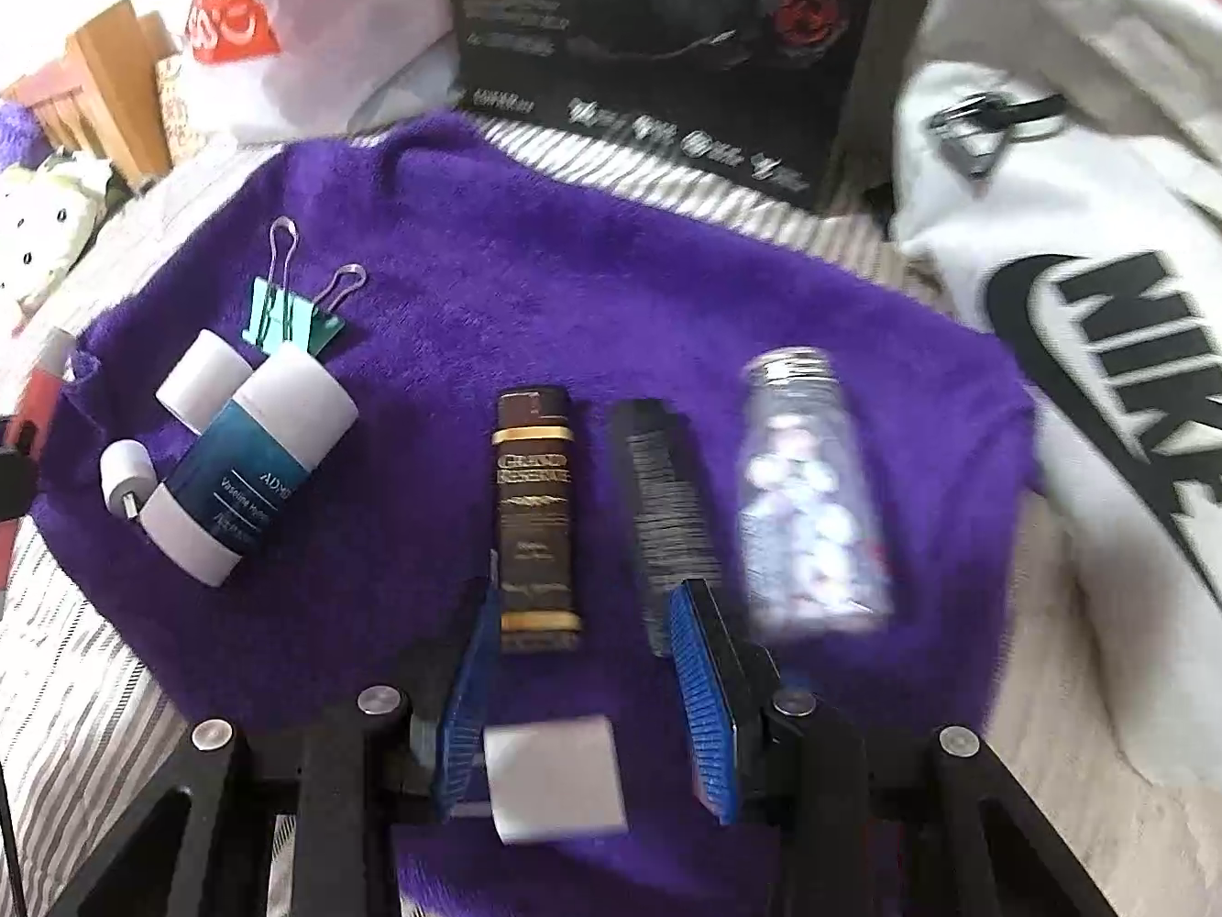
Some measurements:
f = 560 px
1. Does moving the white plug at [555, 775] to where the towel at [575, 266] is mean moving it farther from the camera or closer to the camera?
Farther
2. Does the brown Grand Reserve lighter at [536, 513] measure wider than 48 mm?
No
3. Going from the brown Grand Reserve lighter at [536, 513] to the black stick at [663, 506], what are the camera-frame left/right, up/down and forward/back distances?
Right 35 mm, up 2 mm and back 2 mm
